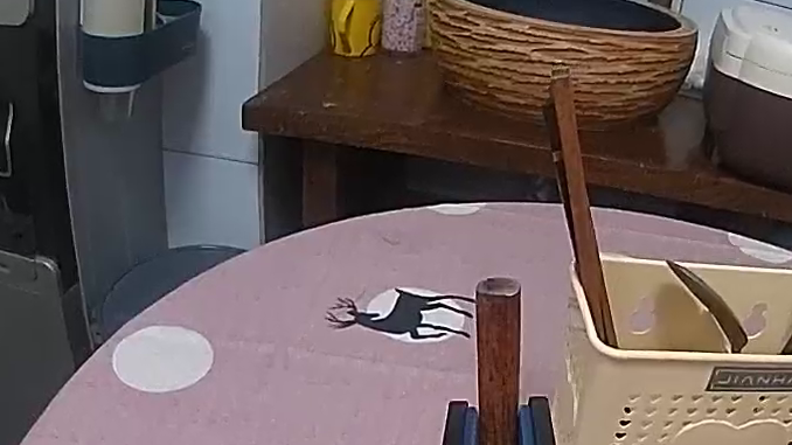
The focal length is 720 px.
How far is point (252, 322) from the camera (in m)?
0.497
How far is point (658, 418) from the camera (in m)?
0.280
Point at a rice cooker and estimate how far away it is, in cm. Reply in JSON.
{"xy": [784, 98], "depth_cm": 78.0}
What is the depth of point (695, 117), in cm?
106.9
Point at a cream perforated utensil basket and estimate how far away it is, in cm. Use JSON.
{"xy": [726, 425], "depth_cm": 28.5}
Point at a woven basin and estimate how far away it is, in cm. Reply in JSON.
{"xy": [562, 40], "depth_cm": 84.7}
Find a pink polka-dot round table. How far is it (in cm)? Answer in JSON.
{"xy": [217, 425], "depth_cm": 40.2}
